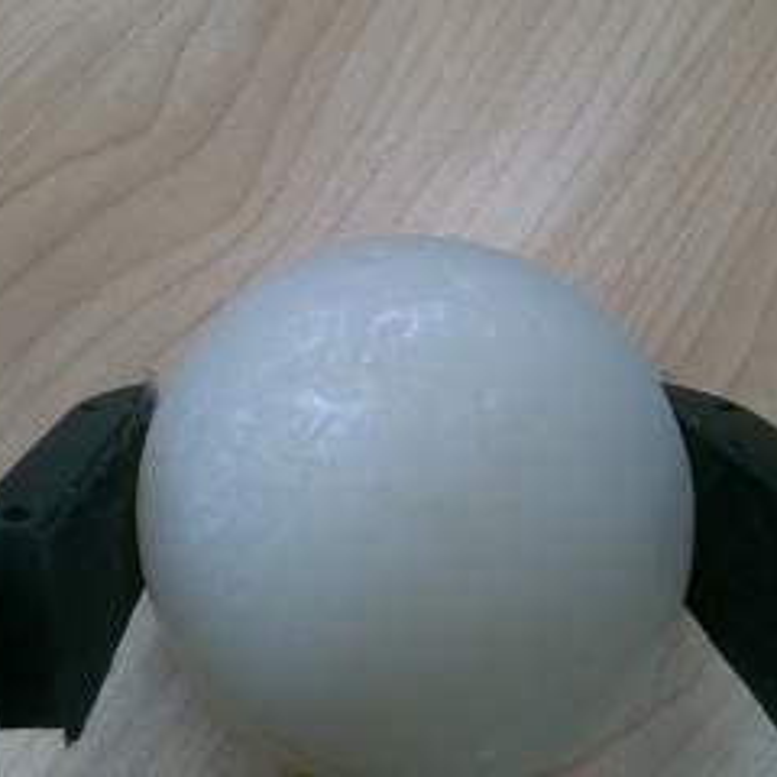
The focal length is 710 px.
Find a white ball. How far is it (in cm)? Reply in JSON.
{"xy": [416, 509], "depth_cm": 6.8}
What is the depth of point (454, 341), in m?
0.073
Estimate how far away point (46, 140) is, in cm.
13.2
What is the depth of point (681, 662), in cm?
10.5
